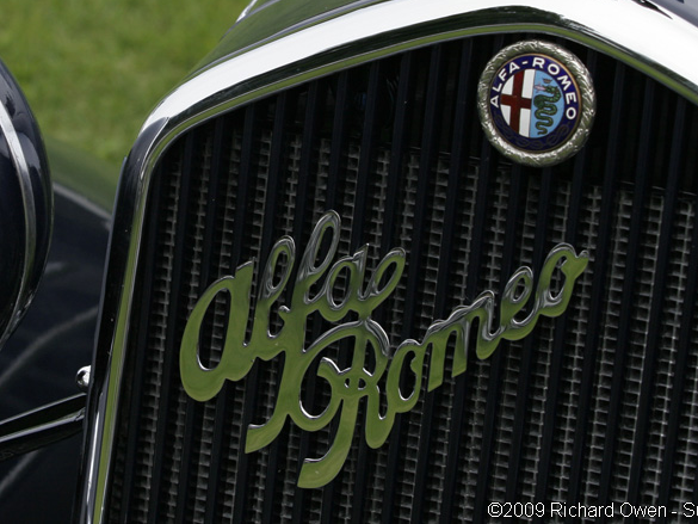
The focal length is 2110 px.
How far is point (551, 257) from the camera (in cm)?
106.4
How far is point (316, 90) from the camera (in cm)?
109.9
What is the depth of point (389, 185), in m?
1.09
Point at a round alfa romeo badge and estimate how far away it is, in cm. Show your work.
Pixel: (536, 103)
Opposite edges: (519, 43), (553, 164)
Span in pixels = sqrt((553 - 519)^2 + (164 - 43)^2) = 126 px
Real span: about 6.2 cm
Distance = focal length * real span / span in pixels = 2110 * 6.2 / 126 = 103.8 cm
